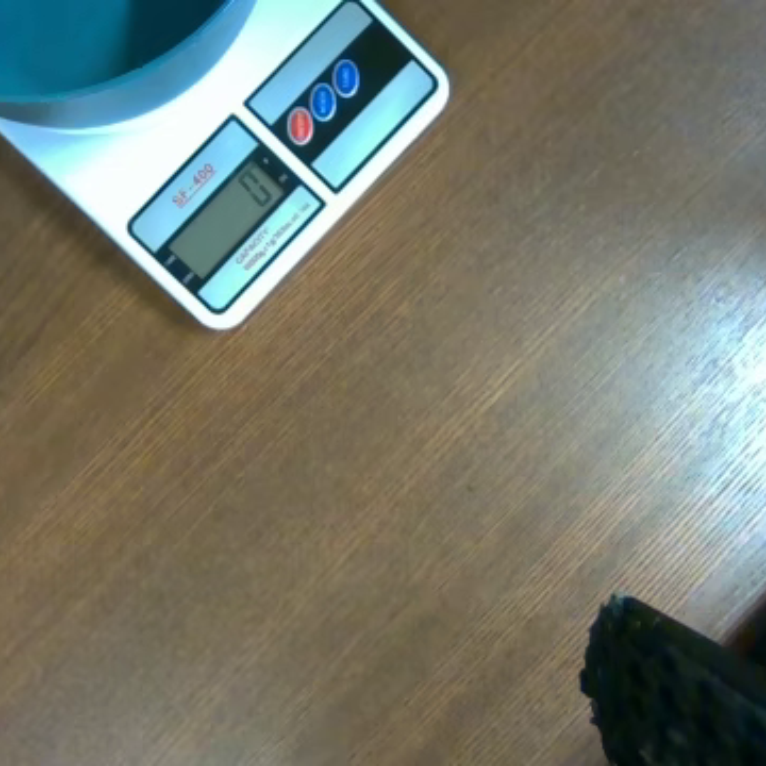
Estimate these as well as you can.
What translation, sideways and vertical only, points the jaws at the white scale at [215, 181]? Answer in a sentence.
The planar move that aligns the end effector with the white scale is 27 mm to the left and 20 mm up.
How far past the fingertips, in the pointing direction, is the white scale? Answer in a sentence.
Looking down the gripper's axis, the fingertips are behind the white scale by 233 mm.
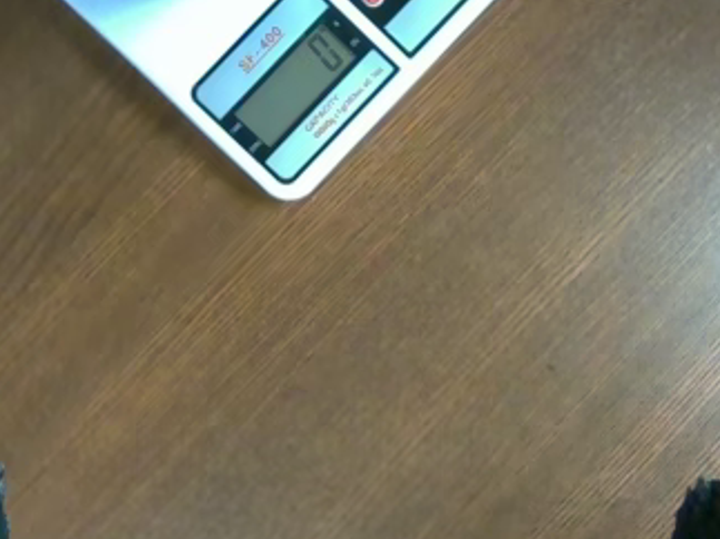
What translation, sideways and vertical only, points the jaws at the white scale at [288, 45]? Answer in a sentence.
The planar move that aligns the end effector with the white scale is 25 mm to the left and 20 mm up.
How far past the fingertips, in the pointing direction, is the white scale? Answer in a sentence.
Looking down the gripper's axis, the fingertips are behind the white scale by 233 mm.
